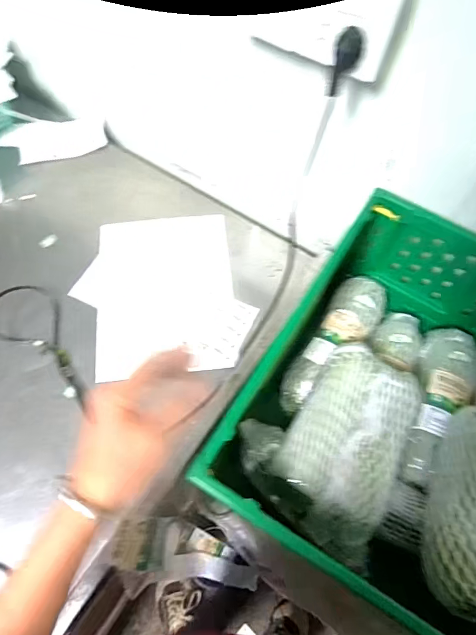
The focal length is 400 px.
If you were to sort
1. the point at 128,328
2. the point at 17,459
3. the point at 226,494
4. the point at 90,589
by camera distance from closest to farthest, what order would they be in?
the point at 226,494, the point at 90,589, the point at 17,459, the point at 128,328

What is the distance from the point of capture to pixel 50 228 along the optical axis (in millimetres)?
694

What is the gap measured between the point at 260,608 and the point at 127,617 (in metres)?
0.364

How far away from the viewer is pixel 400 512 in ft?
1.492

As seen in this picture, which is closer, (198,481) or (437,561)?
(198,481)

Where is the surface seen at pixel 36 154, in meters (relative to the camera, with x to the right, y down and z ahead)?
(-0.387, -0.313, 0.761)

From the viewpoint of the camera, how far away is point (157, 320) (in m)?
0.625

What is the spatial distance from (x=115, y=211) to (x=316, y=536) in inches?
23.58

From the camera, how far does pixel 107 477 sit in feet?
0.886

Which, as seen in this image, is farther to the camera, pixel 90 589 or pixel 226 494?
pixel 90 589

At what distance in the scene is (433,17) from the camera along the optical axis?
376 mm

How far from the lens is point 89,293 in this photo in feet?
2.093

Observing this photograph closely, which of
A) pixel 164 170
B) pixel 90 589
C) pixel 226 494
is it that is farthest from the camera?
pixel 164 170

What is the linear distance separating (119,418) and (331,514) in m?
0.256

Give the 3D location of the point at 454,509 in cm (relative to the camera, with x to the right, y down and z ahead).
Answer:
(22.1, 19.6, 40.4)

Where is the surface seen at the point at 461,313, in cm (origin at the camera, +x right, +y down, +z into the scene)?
(32.5, -0.6, 57.6)

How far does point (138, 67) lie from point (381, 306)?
675 millimetres

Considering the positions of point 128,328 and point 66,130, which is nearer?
point 128,328

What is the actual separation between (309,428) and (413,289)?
298 mm

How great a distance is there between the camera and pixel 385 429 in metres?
0.441

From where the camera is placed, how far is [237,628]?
1.085 meters

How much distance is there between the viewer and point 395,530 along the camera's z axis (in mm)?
455

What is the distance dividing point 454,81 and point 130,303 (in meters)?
0.507
